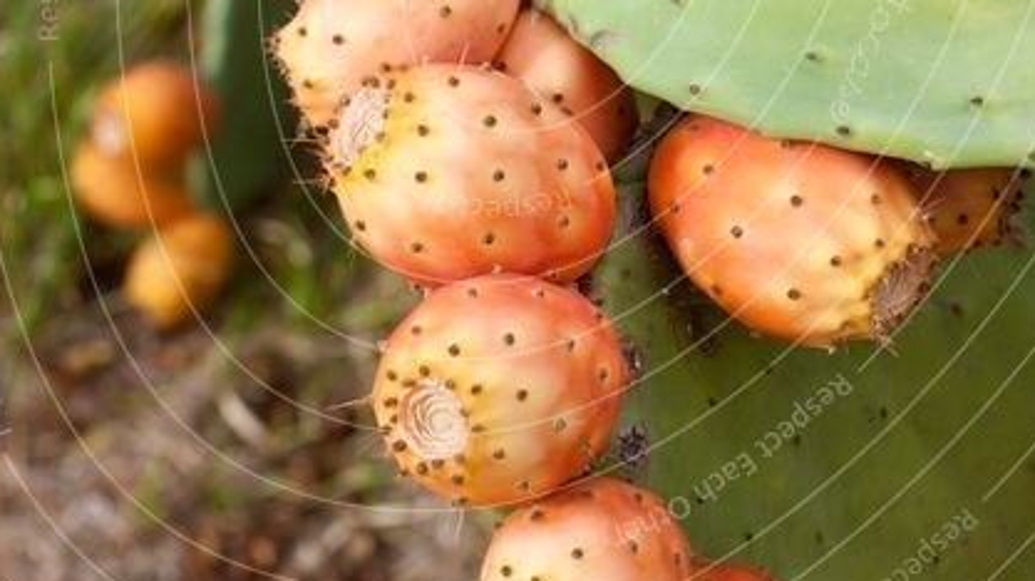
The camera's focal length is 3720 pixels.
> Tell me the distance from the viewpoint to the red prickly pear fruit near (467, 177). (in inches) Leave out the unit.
34.9
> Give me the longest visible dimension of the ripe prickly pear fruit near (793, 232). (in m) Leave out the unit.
0.072
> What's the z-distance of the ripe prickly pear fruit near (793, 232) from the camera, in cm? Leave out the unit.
89.8
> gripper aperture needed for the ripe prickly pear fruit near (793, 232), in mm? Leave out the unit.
48
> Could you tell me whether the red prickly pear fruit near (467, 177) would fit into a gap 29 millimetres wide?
no
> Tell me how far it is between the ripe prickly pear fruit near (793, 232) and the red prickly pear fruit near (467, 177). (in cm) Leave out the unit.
8.0
